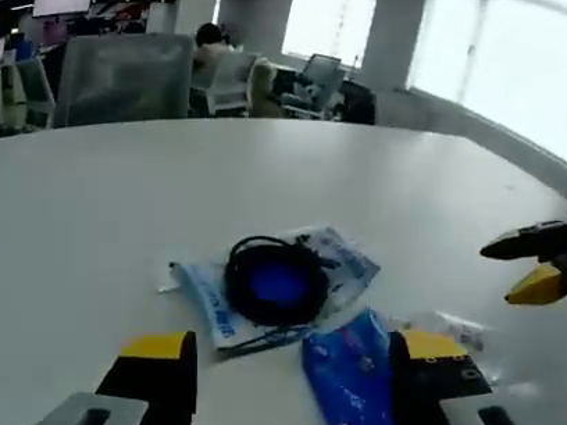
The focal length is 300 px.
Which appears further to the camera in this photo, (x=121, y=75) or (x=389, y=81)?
(x=389, y=81)

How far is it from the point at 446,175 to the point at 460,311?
45.3 cm

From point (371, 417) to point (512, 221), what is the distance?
554mm

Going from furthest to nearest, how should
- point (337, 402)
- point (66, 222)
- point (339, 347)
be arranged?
point (66, 222) → point (339, 347) → point (337, 402)

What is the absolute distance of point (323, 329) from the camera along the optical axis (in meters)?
0.276

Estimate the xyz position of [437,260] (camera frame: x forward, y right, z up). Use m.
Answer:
(0.379, 0.218, -0.072)

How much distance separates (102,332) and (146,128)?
0.566 metres

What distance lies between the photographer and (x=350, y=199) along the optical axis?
49.0 centimetres

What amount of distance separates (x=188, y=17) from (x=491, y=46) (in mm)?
4850

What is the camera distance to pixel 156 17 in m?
4.306

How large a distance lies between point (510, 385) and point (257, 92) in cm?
253.1

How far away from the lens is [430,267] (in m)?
0.368

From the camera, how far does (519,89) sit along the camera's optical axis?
1.436m

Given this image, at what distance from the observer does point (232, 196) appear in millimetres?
457

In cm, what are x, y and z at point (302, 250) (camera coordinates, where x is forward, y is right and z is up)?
(34.4, 2.2, -4.5)

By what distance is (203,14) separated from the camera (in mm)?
4337

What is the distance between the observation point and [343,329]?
25.3 centimetres

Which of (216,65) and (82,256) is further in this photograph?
(216,65)

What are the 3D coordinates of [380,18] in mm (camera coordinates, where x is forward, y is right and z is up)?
(2336, 918, 1906)

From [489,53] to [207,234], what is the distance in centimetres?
234.1

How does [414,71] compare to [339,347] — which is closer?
[339,347]

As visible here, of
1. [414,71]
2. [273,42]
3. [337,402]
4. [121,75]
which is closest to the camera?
[337,402]

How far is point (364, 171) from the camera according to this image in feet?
1.952
